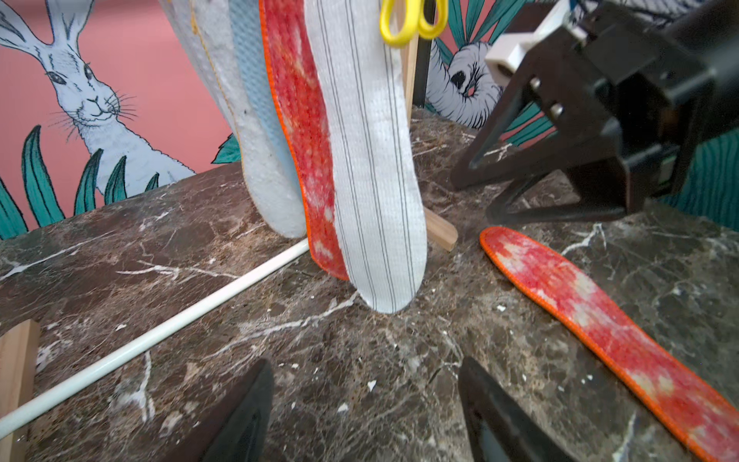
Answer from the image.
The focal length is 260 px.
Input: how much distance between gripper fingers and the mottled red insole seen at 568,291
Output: about 10.8 inches
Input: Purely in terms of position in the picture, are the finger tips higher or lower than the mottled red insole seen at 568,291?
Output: lower
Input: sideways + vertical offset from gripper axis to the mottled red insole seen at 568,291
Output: 8.3 inches right and 3.6 inches down
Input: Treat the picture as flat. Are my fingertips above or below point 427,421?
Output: above
